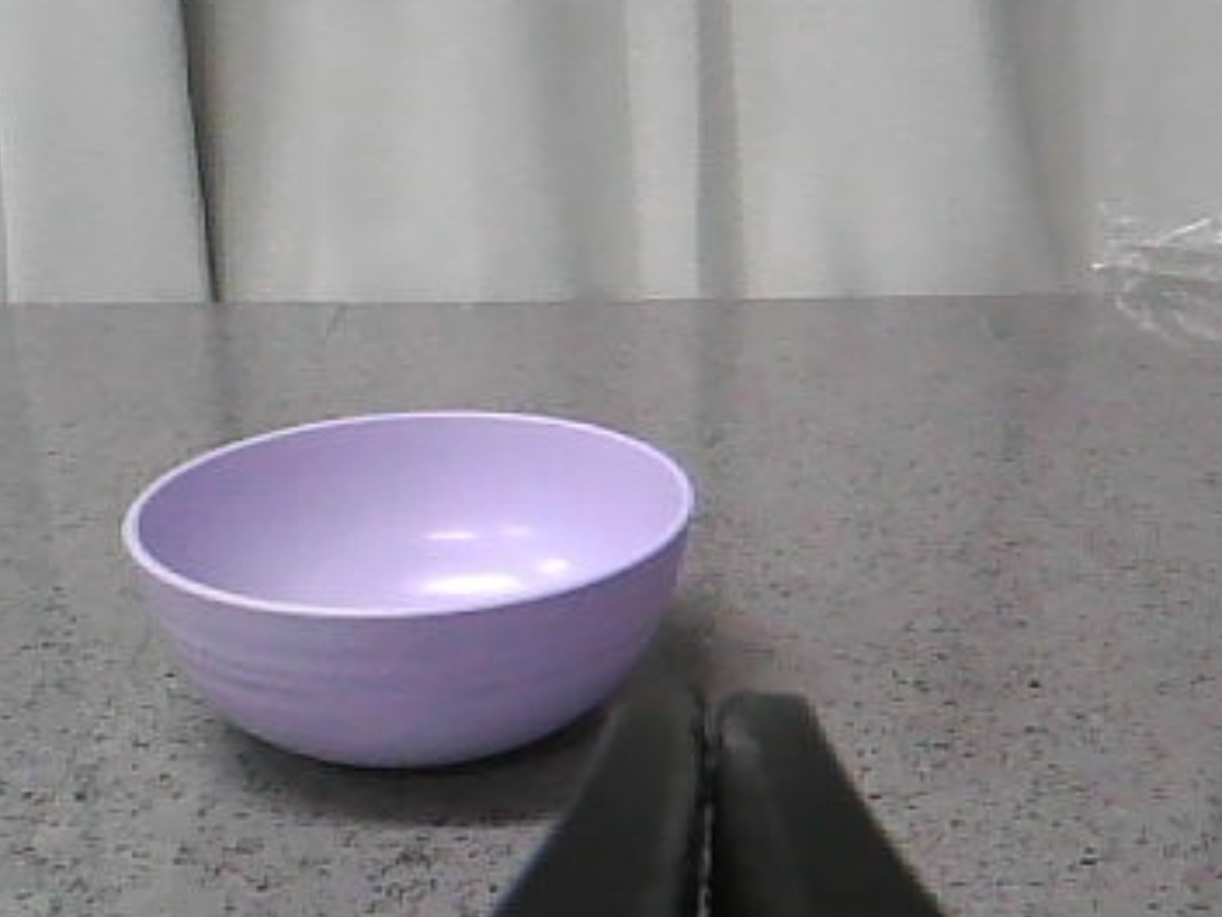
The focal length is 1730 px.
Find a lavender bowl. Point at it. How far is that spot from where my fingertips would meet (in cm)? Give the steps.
Where the fingertips would meet: at (714, 826), depth ≈ 12.0 cm
Lavender bowl: at (411, 654), depth ≈ 35.6 cm
Ahead = object depth − fingertip depth = 35.6 − 12.0 = 23.6 cm
Right of the fingertips ≈ -6.2 cm
Down from the fingertips ≈ 2.3 cm
Distance = √(ahead² + right² + down²) = √(23.6² + (-6.2)² + 2.3²) = 24.5 cm
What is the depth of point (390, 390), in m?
0.70
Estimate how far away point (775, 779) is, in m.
0.10
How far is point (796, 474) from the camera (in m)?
0.60
